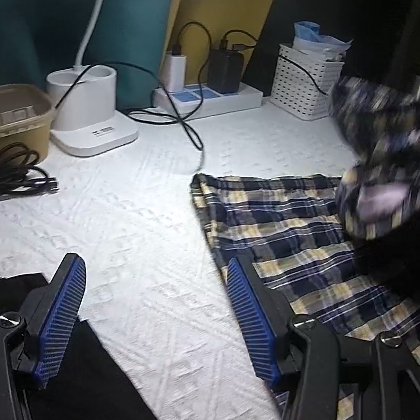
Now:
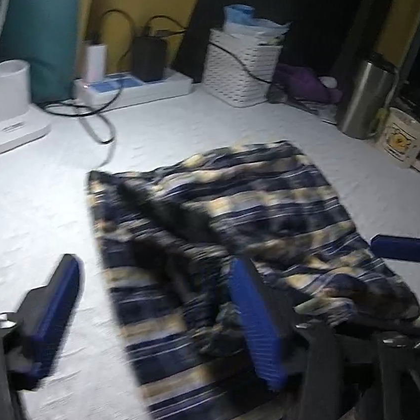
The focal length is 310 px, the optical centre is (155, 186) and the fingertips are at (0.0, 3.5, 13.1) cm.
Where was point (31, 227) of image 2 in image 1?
[139, 228]
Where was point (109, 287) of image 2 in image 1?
[226, 284]
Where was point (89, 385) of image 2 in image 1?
[215, 379]
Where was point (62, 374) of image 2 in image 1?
[187, 369]
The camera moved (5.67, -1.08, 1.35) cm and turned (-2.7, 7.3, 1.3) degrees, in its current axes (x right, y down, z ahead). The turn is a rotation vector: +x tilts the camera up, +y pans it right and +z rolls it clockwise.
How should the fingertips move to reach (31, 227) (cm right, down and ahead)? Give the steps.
In image 1: (139, 228)
Lens distortion: too large to triangulate
Estimated depth ~ 23.7 cm
Right of the camera ~ -10.1 cm
Down from the camera ~ 3.3 cm
From the fingertips = (right, down, depth) - fingertips = (-10.1, 3.3, 23.7) - (0.0, 3.5, 13.1) = (-10.1, -0.2, 10.6) cm
Between the fingers? no
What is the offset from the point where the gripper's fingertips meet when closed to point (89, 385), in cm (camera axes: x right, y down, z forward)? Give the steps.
In image 1: (215, 379)
Lens distortion: too large to triangulate
Estimated depth ~ 15.4 cm
Right of the camera ~ -3.9 cm
Down from the camera ~ 11.8 cm
From the fingertips = (right, down, depth) - fingertips = (-3.9, 11.8, 15.4) - (0.0, 3.5, 13.1) = (-3.9, 8.3, 2.3) cm
Between the fingers? no
